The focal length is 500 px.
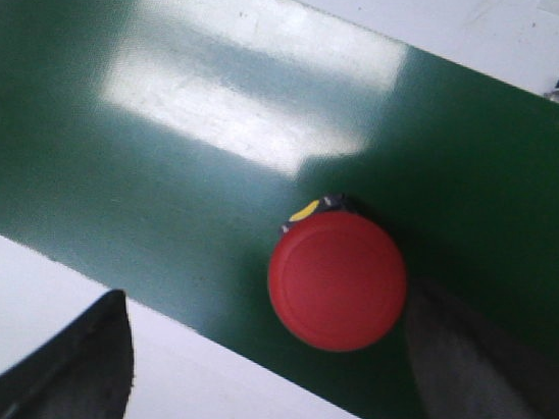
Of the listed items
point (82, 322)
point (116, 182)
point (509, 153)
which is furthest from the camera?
point (116, 182)

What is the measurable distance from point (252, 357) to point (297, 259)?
93mm

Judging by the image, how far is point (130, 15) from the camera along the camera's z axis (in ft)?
0.718

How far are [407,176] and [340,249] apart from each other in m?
0.077

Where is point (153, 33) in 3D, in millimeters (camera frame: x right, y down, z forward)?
(-56, -78, 218)

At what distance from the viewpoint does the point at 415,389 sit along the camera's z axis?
0.213 m

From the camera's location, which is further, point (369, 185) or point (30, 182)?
point (30, 182)

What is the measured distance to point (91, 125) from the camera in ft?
0.736

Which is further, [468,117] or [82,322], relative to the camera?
[468,117]

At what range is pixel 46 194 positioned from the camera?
22.9cm

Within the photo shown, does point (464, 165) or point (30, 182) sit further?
point (30, 182)

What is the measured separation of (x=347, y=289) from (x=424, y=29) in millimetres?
184

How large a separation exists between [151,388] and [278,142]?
0.181m

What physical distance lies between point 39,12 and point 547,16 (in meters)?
0.251

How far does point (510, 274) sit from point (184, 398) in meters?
0.197

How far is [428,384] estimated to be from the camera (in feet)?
0.349

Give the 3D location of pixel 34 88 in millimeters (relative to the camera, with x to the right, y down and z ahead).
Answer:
(-113, -56, 227)

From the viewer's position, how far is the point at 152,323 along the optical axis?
0.303m

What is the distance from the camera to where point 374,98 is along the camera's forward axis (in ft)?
0.678

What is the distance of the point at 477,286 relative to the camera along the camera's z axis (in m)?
0.207

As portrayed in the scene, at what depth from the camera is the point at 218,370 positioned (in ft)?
0.980

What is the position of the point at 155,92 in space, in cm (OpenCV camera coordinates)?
(-5.5, -5.2, 21.9)

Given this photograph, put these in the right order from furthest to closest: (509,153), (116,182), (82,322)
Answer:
(116,182) → (509,153) → (82,322)
